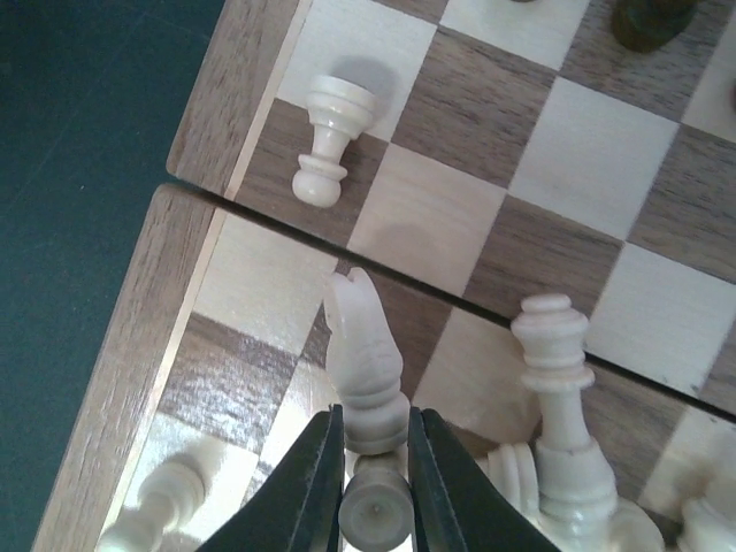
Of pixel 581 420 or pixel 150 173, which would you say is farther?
pixel 150 173

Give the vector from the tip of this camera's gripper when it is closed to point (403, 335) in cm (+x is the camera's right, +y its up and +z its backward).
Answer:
(0.7, 1.9, -1.7)

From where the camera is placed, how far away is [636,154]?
10.4 cm

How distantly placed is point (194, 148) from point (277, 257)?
34 millimetres

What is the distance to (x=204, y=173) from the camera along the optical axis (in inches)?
4.46

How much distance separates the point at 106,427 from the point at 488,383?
0.338 ft

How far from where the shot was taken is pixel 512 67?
105 mm

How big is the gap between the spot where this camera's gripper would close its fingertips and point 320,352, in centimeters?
2.8

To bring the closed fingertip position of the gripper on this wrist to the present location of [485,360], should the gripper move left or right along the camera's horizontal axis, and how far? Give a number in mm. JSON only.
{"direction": "right", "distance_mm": 27}

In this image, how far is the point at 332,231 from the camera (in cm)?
11.2

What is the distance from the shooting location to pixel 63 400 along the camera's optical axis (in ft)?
0.492

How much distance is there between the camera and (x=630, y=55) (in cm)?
10.3

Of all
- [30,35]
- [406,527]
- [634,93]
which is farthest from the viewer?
[30,35]

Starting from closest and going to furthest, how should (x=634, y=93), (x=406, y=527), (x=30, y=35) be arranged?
(x=406, y=527)
(x=634, y=93)
(x=30, y=35)

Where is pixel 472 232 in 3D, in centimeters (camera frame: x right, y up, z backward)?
(2.6, 1.1, -10.9)

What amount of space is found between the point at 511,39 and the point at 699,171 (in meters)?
0.054

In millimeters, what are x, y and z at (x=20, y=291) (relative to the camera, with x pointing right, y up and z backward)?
(-114, -5, -148)

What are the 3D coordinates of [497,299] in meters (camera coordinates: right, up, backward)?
(0.033, -0.005, -0.110)

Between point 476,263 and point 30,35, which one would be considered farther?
point 30,35

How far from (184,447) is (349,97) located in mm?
99

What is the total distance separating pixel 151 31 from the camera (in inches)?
5.42

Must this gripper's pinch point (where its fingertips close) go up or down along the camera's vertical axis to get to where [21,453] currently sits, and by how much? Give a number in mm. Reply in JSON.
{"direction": "down", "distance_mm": 27}

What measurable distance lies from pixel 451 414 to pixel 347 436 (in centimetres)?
3.3

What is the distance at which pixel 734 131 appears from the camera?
0.336ft

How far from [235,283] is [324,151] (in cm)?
4.1

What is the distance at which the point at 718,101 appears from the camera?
102 mm

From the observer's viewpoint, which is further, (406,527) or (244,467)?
(244,467)
